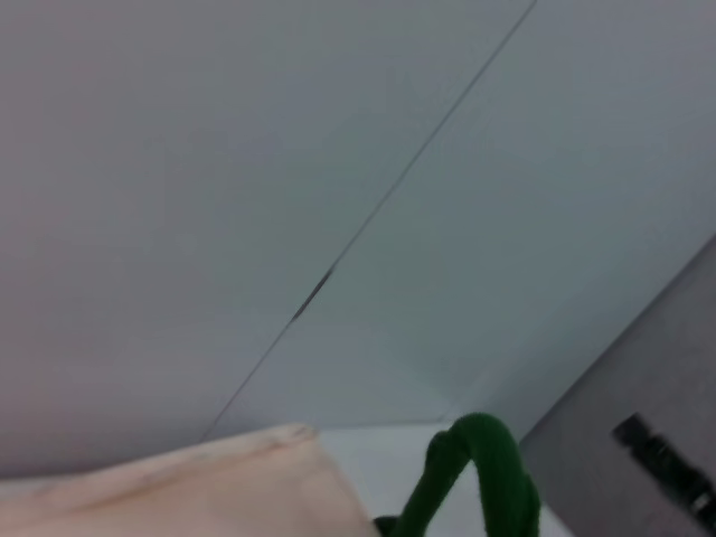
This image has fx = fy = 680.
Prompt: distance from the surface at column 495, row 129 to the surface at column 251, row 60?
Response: 201 millimeters

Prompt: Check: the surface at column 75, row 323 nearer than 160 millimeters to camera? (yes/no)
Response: no

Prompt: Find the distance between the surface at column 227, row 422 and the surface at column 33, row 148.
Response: 276 millimeters

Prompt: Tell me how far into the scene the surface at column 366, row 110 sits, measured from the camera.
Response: 374 millimeters

